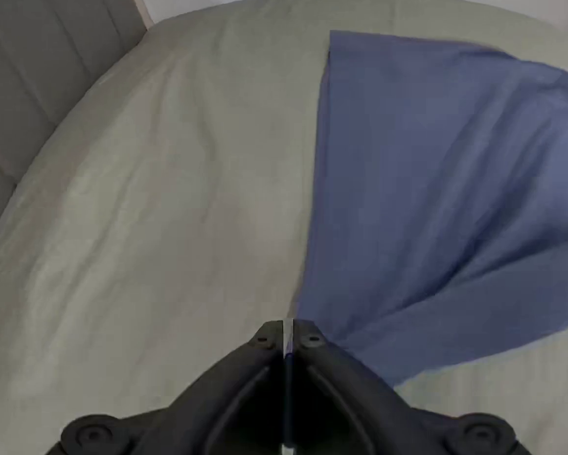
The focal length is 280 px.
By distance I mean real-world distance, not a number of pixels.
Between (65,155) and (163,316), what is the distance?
0.341 m

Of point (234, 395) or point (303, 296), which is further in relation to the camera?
point (303, 296)

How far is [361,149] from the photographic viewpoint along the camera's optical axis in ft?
0.782

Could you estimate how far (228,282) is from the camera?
196 mm

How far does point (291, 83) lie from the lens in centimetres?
31.2

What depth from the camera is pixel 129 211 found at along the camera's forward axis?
24.8 centimetres

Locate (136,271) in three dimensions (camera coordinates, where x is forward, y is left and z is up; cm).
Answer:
(21.3, 12.4, -3.8)

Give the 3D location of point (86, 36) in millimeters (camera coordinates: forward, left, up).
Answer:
(433, 462, 432)

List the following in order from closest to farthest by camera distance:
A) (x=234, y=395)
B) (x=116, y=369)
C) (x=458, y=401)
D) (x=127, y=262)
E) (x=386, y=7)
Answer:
(x=234, y=395) < (x=458, y=401) < (x=116, y=369) < (x=127, y=262) < (x=386, y=7)

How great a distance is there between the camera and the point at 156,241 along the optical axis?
0.737 feet

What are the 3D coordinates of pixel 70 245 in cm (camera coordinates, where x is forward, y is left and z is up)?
(24.1, 22.8, -2.3)

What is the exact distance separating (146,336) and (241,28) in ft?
1.781

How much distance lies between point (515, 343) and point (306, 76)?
352 millimetres

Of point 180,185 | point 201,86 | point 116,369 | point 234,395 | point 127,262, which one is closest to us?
point 234,395

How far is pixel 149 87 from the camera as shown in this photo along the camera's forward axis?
0.380 meters

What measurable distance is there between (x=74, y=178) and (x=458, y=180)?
43.4 centimetres

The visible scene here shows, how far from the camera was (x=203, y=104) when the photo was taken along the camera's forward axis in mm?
318

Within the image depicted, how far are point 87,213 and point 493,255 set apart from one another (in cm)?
37.8

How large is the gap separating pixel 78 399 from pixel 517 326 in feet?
1.099

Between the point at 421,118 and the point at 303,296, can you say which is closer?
the point at 303,296

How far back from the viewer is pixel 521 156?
19.1 centimetres

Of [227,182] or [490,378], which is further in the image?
[227,182]

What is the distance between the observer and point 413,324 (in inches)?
5.88
